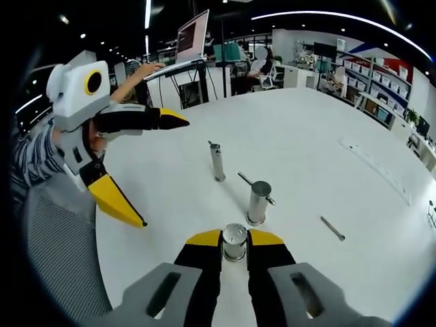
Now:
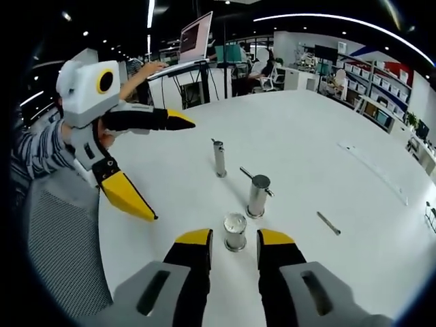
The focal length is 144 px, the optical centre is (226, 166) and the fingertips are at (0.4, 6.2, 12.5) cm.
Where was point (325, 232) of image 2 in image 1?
[329, 238]
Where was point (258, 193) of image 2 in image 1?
[258, 200]
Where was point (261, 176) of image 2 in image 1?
[262, 182]
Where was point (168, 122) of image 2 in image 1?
[161, 121]
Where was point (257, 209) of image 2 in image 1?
[258, 216]
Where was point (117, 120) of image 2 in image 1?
[108, 121]
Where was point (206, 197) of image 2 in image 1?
[203, 203]
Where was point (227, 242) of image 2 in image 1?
[226, 252]
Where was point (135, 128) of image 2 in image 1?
[128, 129]
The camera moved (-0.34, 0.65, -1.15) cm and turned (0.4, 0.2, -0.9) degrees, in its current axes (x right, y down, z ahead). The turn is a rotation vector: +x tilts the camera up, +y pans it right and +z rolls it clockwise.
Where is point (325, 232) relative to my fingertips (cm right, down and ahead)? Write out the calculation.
Same point in image 1: (329, 238)
Lens distortion: too large to triangulate
Depth ≈ 15.1 cm
Right of the camera ≈ 13.9 cm
Down from the camera ≈ 9.3 cm
Offset = (right, down, depth) − fingertips = (13.9, 9.3, 15.1) − (0.4, 6.2, 12.5) = (13.5, 3.1, 2.6) cm
If I closed now, would that point be between the fingertips? no
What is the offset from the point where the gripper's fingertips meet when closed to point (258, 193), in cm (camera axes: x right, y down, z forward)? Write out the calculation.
Same point in image 1: (258, 200)
Lens distortion: small
Corrected for the turn = (258, 200) rotated by (-0.4, -0.2, 0.9) degrees = (257, 202)
Disparity in y = 202 − 193 = 9 px, too small to triangulate
Depth ≈ 14.7 cm
Right of the camera = (x − centre x) × depth / focal length = (258 − 226) × 14.7 / 144 = 3.3 cm
Down from the camera = (y − centre y) × depth / focal length = (193 − 166) × 14.7 / 144 = 2.8 cm
Offset = (right, down, depth) − fingertips = (3.3, 2.8, 14.7) − (0.4, 6.2, 12.5) = (2.9, -3.4, 2.2) cm
If I closed now, would that point be between the fingertips? no
